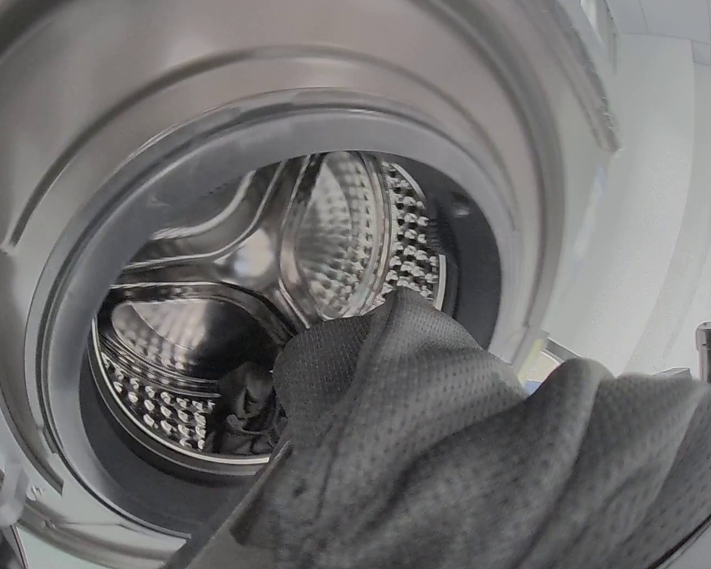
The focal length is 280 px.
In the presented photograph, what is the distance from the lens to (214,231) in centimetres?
33.5

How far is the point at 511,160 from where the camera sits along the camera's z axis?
0.511 feet

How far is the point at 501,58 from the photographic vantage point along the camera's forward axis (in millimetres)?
118

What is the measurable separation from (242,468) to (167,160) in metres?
0.27

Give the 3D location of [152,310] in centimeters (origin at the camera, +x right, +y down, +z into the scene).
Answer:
(-28.2, 3.5, 33.5)

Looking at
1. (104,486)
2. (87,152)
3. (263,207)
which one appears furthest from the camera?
(263,207)

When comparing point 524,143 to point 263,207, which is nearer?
point 524,143

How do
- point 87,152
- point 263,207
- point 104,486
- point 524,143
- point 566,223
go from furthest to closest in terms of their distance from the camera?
point 263,207 > point 566,223 > point 524,143 > point 104,486 > point 87,152

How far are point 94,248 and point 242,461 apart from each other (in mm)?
251

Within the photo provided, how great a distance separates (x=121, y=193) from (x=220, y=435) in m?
0.28

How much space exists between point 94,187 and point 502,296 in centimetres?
23.9

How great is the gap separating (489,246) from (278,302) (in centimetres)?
31.7

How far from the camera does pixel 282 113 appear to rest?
0.08m

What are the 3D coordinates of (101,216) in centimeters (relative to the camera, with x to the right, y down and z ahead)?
(-7.2, -2.0, 6.1)

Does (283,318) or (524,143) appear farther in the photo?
(283,318)

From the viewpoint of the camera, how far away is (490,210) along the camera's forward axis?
5.90 inches

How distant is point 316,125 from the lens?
0.09 m

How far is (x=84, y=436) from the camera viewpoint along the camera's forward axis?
78mm

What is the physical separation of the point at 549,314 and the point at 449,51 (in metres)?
0.27

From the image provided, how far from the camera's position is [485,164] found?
0.446 ft

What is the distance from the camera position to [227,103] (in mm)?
71

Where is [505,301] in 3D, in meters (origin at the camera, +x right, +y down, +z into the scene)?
(0.117, 0.012, 0.208)
